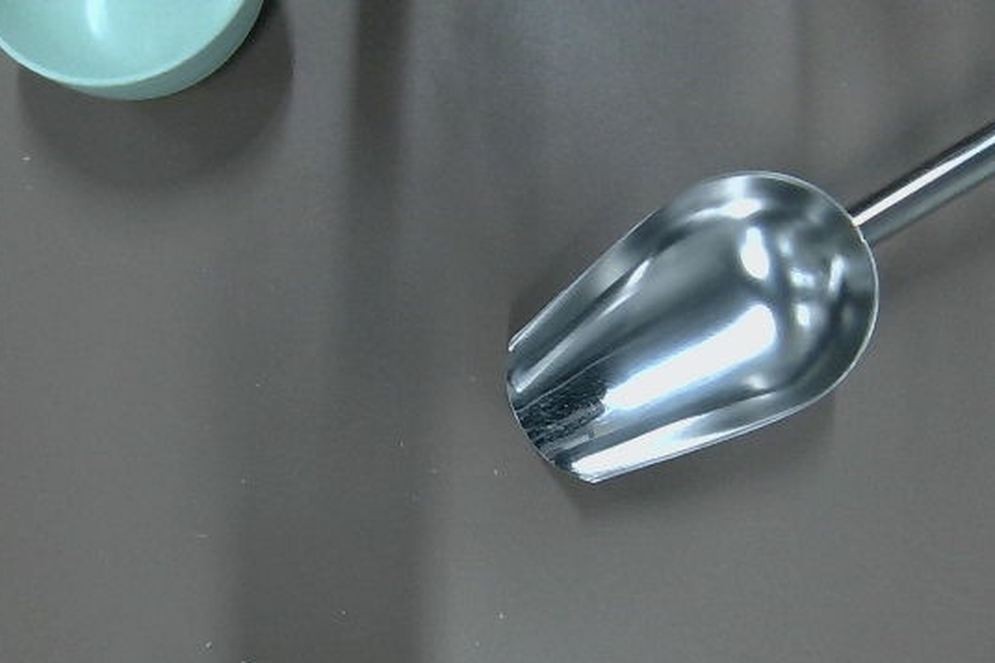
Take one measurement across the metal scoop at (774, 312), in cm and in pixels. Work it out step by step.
Actual span ≈ 9.7 cm
Edge pixels: (717, 178), (813, 404)
Apparent span = √((813 - 717)² + (404 - 178)²) = 246 px
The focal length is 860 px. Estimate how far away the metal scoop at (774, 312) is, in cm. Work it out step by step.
Distance from the camera = focal length × actual span / apparent span = 860 × 9.7 / 246 = 33.9 cm
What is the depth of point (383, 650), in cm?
38.6
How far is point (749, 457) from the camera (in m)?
0.369
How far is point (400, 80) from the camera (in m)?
0.394
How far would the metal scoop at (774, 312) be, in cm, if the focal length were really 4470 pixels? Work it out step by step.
Distance from the camera = focal length × actual span / apparent span = 4470 × 9.7 / 246 = 176.3 cm
